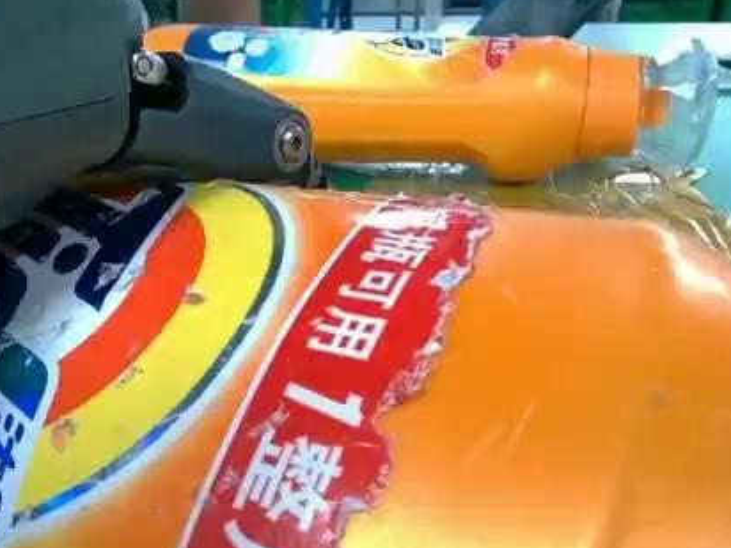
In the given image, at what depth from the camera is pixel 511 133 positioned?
421 mm

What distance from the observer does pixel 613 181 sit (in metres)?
0.433

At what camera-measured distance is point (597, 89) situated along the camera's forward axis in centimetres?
42.2

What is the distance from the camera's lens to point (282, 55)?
415mm

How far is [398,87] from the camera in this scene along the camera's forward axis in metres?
0.414

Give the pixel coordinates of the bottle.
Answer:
(531, 493)

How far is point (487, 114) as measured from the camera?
417 mm

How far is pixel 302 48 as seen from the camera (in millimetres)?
418

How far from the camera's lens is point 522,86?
418 mm
